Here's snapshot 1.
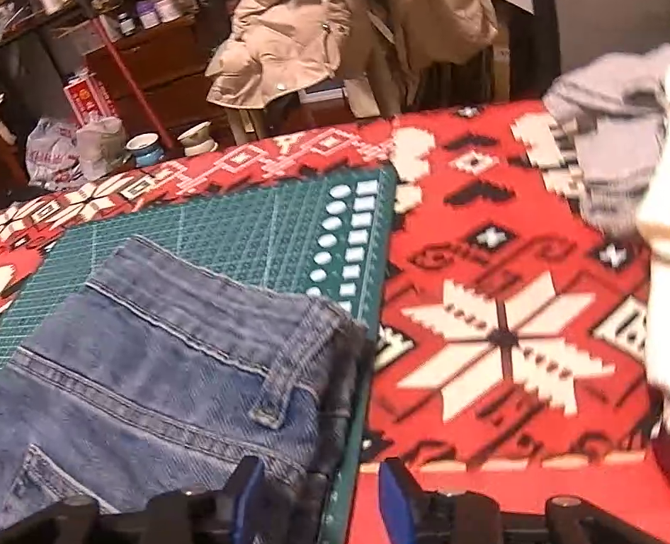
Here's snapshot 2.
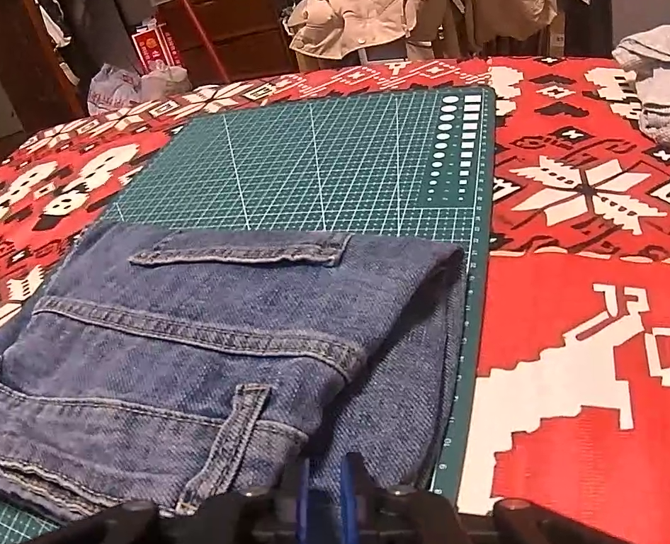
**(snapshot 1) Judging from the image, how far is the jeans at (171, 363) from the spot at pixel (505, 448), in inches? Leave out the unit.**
5.7

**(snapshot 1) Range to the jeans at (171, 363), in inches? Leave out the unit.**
8.7

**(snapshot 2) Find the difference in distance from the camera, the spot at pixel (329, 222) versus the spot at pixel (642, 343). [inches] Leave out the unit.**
4.5

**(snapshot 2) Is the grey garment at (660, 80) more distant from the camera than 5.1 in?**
yes

